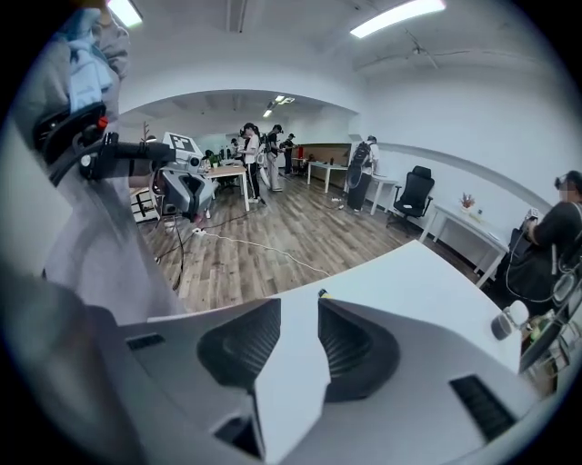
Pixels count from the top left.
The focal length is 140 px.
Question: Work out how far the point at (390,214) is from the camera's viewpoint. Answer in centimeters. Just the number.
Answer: 256.3

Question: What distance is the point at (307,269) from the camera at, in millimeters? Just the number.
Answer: 1333

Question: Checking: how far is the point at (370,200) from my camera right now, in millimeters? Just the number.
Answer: 3067

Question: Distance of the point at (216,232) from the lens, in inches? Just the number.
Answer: 68.8

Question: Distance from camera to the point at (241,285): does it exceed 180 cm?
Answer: no

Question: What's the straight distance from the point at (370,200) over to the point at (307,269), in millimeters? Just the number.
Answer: 2682

